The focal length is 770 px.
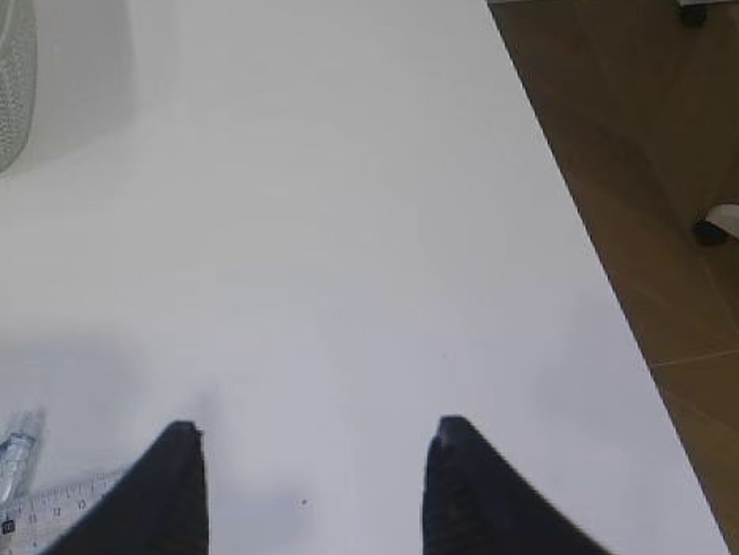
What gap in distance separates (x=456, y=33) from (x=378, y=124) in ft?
0.316

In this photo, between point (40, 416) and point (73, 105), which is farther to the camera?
point (73, 105)

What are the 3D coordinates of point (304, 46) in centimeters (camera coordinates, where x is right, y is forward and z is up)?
(-4.0, 48.1, 14.3)

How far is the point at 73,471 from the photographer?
0.335 m

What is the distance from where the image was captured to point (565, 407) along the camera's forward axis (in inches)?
15.49

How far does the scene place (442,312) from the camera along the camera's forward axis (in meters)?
0.407

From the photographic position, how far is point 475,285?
1.375ft

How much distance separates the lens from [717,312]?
4.242ft

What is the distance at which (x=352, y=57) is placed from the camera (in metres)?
0.484

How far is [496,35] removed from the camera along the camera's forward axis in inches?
20.26

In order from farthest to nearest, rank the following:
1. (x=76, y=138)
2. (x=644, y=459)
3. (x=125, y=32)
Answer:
(x=125, y=32)
(x=76, y=138)
(x=644, y=459)

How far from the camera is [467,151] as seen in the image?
0.463m

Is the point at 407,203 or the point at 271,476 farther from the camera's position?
the point at 407,203

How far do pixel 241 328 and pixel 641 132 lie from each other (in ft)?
4.101

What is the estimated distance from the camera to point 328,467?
0.357 metres

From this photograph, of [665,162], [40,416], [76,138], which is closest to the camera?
[40,416]

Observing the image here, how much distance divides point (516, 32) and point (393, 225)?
122.3cm

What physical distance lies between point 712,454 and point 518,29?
0.852m

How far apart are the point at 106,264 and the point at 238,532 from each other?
148 mm

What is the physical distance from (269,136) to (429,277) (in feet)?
0.404

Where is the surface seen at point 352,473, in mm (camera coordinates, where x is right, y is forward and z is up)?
(-8, 357, -90)

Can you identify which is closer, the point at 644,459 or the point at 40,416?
the point at 40,416

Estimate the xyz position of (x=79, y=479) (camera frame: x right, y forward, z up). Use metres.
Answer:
(-0.127, 0.334, -0.089)
